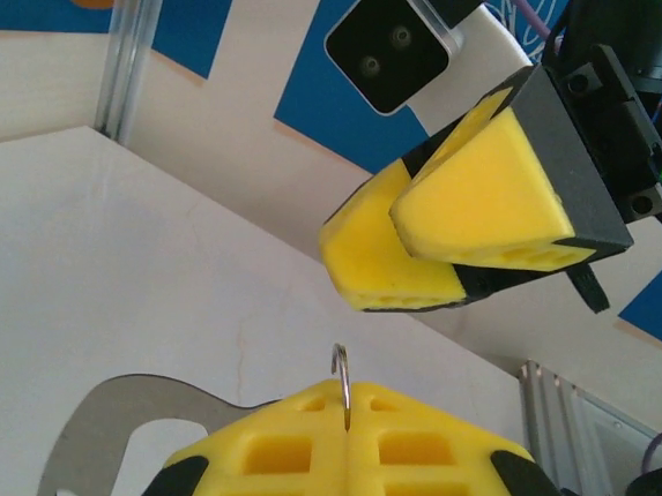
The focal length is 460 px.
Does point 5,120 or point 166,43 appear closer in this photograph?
point 5,120

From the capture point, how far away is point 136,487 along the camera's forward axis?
312 millimetres

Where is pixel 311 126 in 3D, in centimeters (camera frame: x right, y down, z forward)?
(-2.7, -16.9, 62.6)

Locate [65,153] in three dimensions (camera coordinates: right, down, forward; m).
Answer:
(-0.337, -0.119, 0.577)

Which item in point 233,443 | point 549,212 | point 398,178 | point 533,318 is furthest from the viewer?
point 533,318

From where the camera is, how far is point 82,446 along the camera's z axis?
317 millimetres

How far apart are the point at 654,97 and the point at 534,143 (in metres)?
0.134

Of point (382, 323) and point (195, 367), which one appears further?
point (382, 323)

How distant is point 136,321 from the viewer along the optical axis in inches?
16.59

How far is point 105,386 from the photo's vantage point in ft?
1.177

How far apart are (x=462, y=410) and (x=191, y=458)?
0.502 metres

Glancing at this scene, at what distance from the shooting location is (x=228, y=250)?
0.564 metres

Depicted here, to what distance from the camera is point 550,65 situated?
21.3 centimetres

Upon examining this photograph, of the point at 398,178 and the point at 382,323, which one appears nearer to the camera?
the point at 398,178

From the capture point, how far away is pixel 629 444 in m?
0.591

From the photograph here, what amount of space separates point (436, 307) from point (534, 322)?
0.539 metres

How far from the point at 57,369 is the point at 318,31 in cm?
47.3

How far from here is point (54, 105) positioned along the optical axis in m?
0.605

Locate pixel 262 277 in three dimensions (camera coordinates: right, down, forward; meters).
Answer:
(-0.082, 0.035, 0.551)

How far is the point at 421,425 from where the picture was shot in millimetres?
73

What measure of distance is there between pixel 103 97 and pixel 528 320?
700mm

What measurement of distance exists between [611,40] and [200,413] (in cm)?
36.9

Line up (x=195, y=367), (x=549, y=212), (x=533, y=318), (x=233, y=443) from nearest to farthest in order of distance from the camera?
1. (x=233, y=443)
2. (x=549, y=212)
3. (x=195, y=367)
4. (x=533, y=318)
